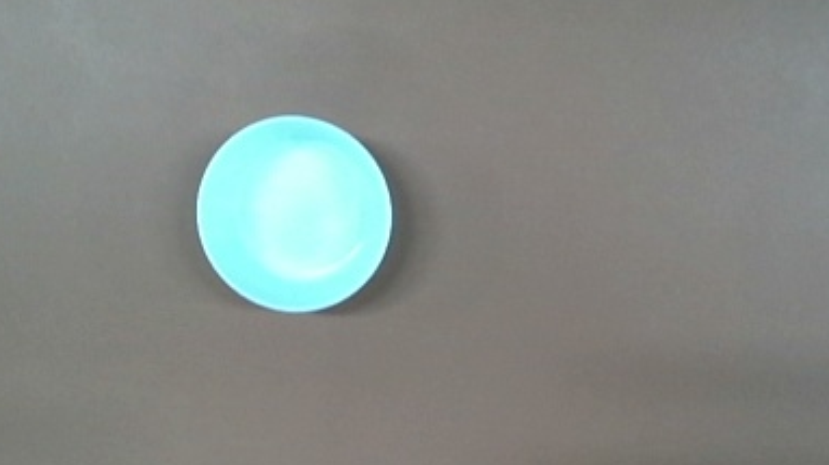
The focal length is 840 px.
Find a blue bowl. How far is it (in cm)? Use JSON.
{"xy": [293, 213], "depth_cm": 55.5}
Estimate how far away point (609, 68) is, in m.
0.540
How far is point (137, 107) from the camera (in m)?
0.549
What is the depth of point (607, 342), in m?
0.571
